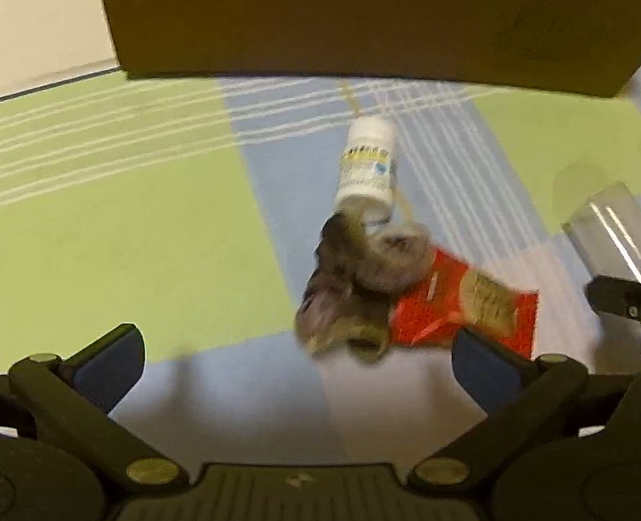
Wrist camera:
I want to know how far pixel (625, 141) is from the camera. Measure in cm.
29.6 cm
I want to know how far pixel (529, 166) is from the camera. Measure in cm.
27.3 cm
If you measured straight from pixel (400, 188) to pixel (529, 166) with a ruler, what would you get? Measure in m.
0.087 m
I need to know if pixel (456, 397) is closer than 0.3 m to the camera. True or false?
true
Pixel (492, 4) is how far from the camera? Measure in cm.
22.3 cm
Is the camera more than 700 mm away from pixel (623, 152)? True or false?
false
